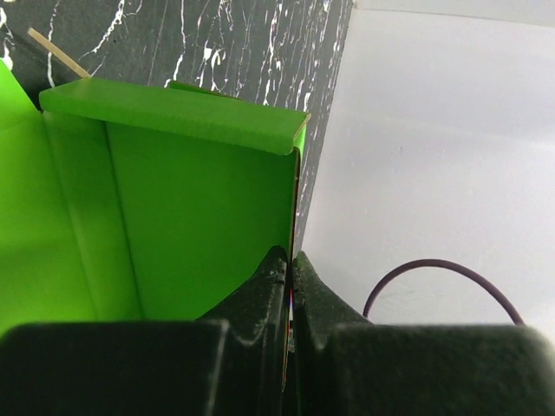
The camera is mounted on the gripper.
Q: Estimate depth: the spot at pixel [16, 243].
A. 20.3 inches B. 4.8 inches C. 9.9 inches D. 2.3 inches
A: B. 4.8 inches
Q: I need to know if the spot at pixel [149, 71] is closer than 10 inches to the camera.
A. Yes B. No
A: A. Yes
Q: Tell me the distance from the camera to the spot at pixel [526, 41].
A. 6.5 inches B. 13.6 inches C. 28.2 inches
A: C. 28.2 inches
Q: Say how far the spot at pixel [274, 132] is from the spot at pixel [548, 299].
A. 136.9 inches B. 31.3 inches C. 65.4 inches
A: B. 31.3 inches
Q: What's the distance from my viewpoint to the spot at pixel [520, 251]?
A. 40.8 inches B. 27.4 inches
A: B. 27.4 inches
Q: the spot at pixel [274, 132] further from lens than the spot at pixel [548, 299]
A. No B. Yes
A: A. No
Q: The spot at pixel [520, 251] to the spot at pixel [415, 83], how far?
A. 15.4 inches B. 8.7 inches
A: A. 15.4 inches
